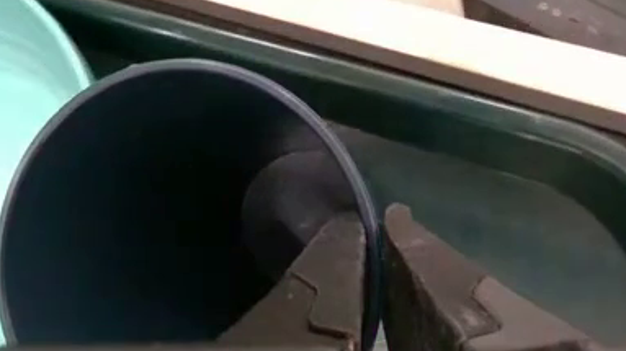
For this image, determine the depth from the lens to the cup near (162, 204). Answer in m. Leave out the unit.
0.152

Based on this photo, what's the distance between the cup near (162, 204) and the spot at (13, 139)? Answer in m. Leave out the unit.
0.164

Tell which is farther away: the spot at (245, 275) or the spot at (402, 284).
spot at (245, 275)

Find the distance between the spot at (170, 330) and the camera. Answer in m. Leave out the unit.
0.143

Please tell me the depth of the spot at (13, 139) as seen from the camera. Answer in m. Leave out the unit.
0.272

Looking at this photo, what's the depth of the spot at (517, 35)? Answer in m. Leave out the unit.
0.193

